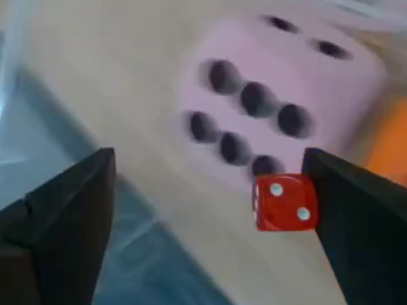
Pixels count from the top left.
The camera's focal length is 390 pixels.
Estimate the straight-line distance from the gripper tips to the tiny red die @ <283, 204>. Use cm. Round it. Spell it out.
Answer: two centimetres
